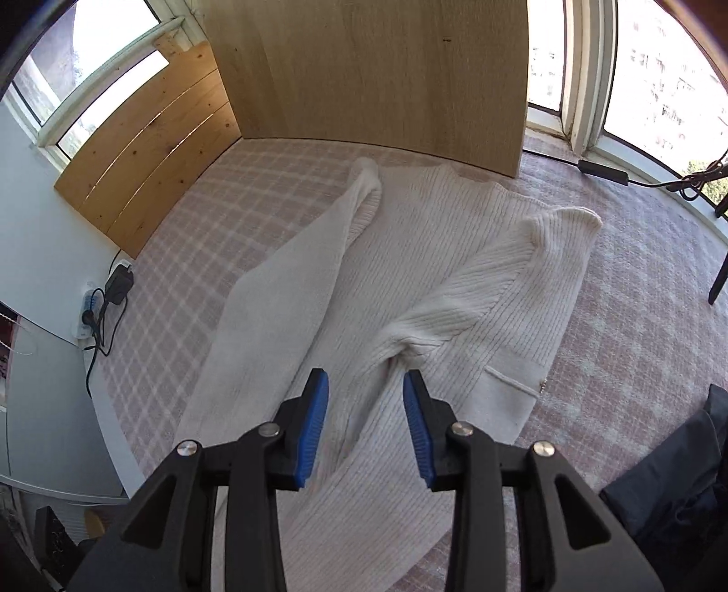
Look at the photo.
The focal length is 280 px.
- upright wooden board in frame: YES
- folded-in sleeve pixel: (460,301)
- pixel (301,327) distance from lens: 9.0 inches
